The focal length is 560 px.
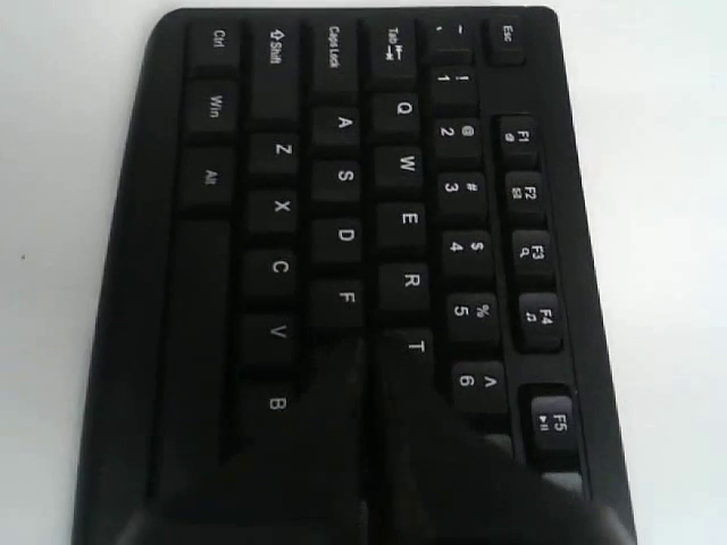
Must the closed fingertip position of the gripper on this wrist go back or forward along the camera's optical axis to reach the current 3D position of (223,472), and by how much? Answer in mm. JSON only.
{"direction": "back", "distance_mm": 55}

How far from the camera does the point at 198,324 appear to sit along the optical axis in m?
0.157

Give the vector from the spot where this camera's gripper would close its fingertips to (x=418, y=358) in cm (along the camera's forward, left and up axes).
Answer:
(3.5, -1.4, 0.4)

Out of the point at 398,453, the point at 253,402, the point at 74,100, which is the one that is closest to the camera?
the point at 398,453

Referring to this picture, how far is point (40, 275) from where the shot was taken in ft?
0.579

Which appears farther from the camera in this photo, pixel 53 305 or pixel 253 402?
pixel 53 305

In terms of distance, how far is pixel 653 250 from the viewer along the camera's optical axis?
18.9cm

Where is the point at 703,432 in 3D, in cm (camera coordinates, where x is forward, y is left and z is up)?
(17.3, -10.4, -5.6)

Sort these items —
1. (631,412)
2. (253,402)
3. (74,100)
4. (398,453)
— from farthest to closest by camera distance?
(74,100) → (631,412) → (253,402) → (398,453)

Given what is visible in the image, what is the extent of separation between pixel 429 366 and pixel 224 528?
0.109 m

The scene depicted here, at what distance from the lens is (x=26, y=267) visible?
0.177 metres

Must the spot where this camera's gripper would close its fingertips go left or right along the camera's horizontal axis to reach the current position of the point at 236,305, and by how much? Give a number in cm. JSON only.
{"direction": "left", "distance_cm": 3.8}

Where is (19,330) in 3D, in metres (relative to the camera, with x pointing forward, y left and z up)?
(0.171, 0.104, -0.025)

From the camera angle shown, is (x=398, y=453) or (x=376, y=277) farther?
(x=376, y=277)

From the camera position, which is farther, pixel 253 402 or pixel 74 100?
pixel 74 100

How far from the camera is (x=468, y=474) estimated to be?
0.213 feet

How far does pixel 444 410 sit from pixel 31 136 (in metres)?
0.174

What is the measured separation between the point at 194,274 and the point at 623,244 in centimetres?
13.9

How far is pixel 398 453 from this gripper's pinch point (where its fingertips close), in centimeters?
5.0

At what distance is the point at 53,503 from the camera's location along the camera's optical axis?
0.158 metres

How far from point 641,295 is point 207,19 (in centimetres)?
17.0

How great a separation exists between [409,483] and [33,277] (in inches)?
6.21

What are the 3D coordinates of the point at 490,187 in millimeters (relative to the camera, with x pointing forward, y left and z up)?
(173, -39, 19)

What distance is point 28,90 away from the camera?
7.66 inches

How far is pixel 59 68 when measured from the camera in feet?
0.649

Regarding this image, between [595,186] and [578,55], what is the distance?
2.09 inches

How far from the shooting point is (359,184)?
0.170 meters
